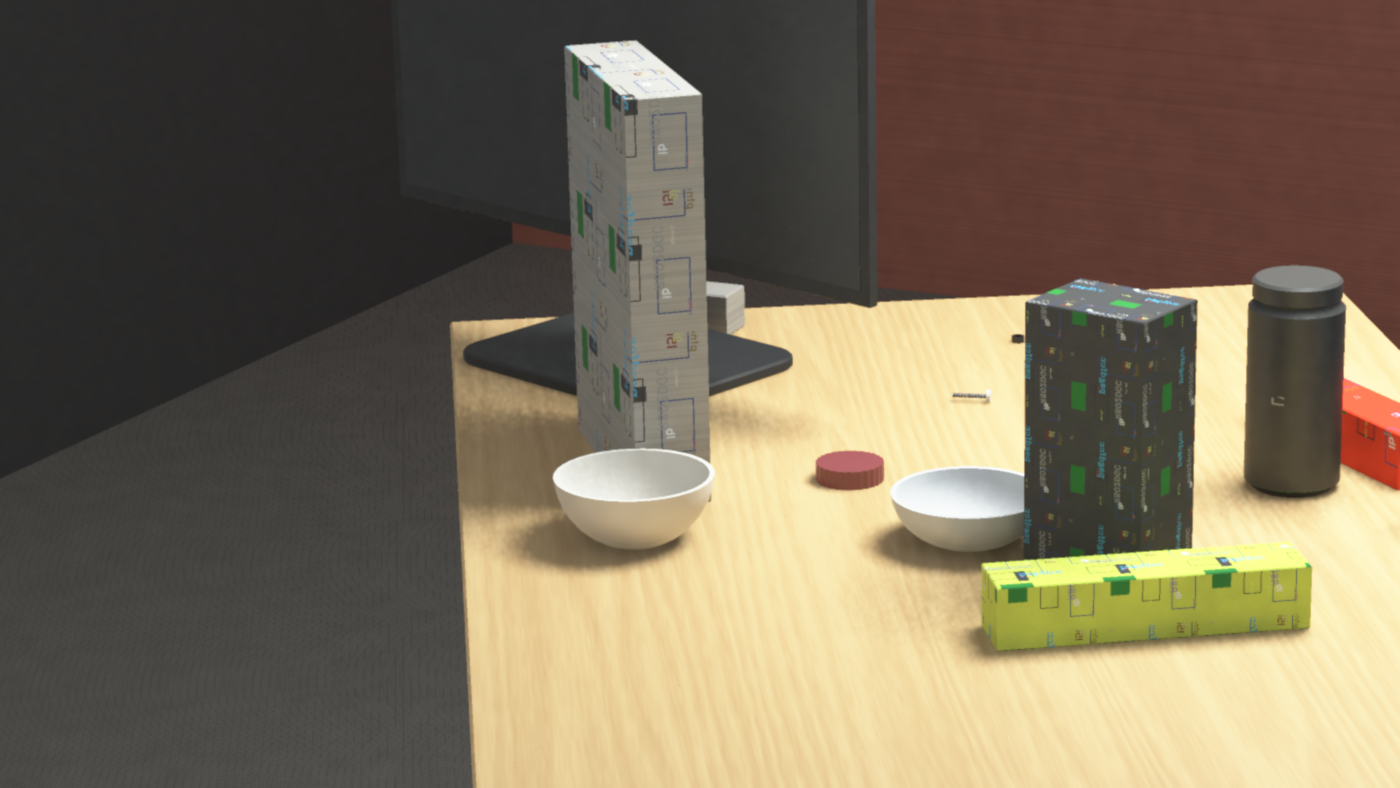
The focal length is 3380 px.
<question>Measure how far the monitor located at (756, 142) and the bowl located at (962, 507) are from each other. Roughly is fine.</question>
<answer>Approximately 0.4 m.</answer>
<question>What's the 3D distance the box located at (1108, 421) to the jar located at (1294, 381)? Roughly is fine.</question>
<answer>Approximately 0.2 m.</answer>
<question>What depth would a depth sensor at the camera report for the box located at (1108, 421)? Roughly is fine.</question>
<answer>Approximately 2.1 m.</answer>
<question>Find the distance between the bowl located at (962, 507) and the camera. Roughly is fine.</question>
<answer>Approximately 2.2 m.</answer>
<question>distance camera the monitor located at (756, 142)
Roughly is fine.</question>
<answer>Approximately 2.4 m.</answer>
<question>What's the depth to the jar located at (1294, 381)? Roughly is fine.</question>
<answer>Approximately 2.2 m.</answer>
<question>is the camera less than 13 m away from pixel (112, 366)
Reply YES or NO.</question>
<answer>YES.</answer>
